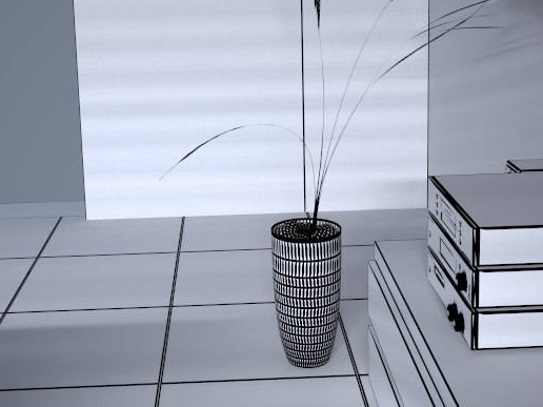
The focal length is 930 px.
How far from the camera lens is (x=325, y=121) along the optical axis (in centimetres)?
445

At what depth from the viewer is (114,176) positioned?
4.47 meters

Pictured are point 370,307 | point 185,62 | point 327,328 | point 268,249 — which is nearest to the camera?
point 370,307

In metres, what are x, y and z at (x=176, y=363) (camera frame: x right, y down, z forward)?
(-0.30, 0.50, 3.02)

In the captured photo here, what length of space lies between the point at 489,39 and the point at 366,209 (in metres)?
1.42

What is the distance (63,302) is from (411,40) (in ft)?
6.65

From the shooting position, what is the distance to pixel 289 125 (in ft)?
14.6

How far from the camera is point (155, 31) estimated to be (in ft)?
14.1

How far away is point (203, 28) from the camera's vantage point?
4.30 meters

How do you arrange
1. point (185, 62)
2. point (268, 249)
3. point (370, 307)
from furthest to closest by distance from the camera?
point (185, 62) → point (268, 249) → point (370, 307)

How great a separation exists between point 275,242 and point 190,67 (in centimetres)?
173

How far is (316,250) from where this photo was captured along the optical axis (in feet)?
9.17

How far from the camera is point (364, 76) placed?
14.4 ft

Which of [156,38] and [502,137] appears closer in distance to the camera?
[502,137]

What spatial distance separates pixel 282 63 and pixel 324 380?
1.90 metres

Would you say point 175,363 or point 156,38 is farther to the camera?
point 156,38

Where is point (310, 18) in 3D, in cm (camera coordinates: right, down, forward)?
(19, -87, 431)

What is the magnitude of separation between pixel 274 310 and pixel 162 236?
1.02 m

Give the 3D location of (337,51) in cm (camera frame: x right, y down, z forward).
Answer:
(31, -72, 436)

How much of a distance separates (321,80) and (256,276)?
3.70ft

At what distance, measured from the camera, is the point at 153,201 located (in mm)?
4519

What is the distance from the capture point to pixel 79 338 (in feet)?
10.6
